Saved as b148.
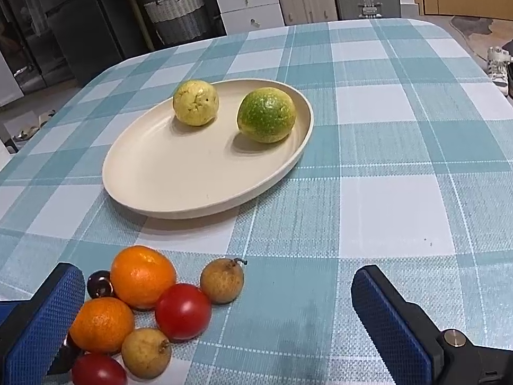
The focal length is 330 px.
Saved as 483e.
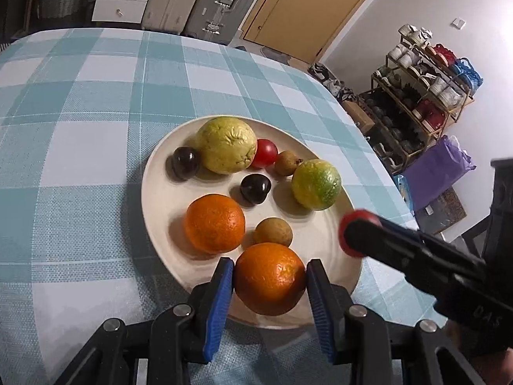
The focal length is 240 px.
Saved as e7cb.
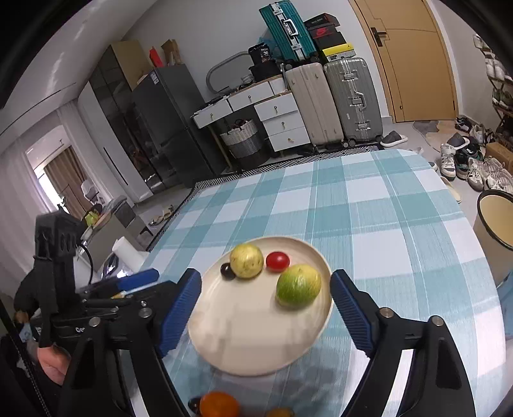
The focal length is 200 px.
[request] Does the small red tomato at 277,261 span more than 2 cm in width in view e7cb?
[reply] yes
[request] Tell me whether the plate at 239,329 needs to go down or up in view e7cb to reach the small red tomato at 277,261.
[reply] up
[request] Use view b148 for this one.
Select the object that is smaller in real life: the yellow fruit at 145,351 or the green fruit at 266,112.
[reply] the yellow fruit
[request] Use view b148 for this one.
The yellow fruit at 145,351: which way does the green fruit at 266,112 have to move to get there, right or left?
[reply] left
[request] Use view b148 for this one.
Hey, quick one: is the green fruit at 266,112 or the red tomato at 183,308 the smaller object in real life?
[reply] the red tomato
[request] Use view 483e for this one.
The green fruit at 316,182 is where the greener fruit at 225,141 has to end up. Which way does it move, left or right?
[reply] right
